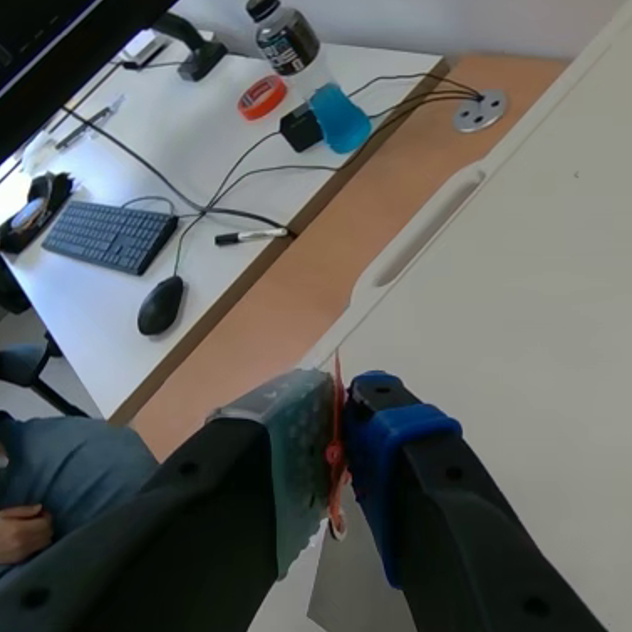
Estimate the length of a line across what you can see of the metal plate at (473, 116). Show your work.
Actual span: about 7.5 cm
Edge pixels: (455, 128), (506, 95)
Apparent span = sqrt((506 - 455)^2 + (128 - 95)^2) = 61 px
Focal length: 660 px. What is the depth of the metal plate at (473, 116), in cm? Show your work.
Depth = focal length * actual span / apparent span = 660 * 7.5 / 61 = 81.1 cm
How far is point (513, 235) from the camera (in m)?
0.38
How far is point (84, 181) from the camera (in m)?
1.35
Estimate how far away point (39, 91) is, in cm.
110.2
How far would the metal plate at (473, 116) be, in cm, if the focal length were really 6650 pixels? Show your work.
Depth = focal length * actual span / apparent span = 6650 * 7.5 / 61 = 817.6 cm
